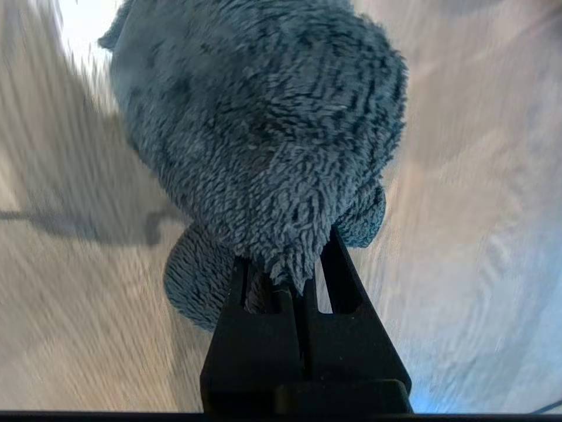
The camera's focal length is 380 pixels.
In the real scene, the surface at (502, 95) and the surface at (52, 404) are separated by 45.2 centimetres, point to point.
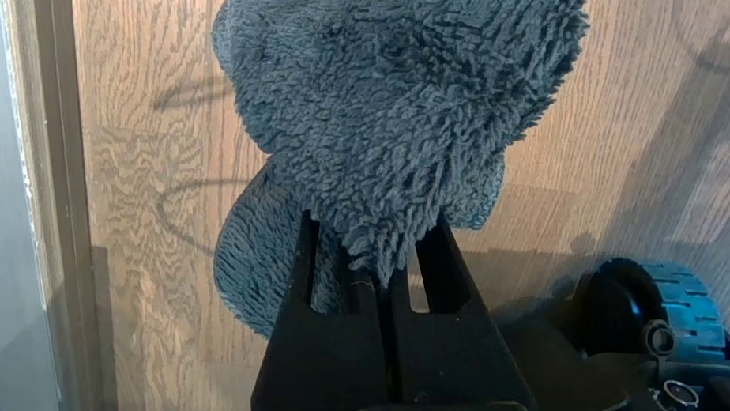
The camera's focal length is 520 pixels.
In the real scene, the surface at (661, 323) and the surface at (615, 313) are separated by 6.5 centimetres, point to point.
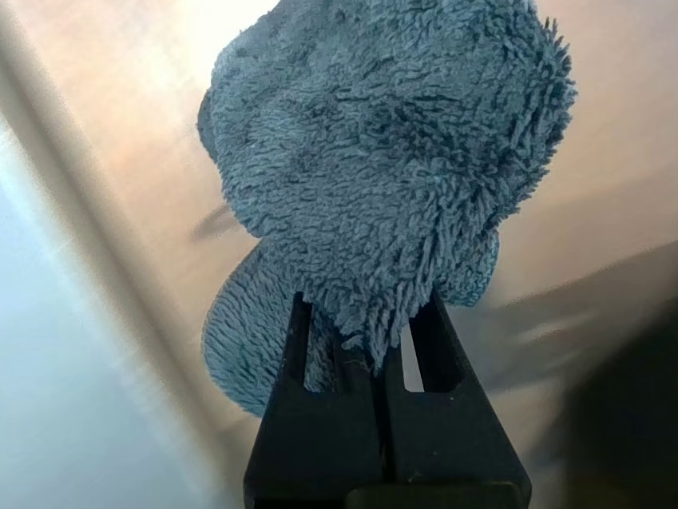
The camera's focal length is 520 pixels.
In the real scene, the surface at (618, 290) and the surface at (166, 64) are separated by 49.5 centimetres, point to point.
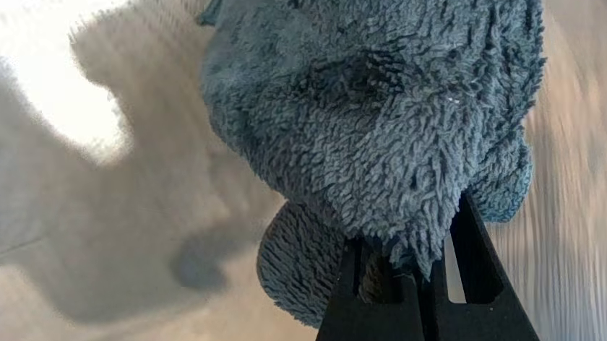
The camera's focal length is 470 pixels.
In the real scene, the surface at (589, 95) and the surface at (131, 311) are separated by 33.4 centimetres, point to point.
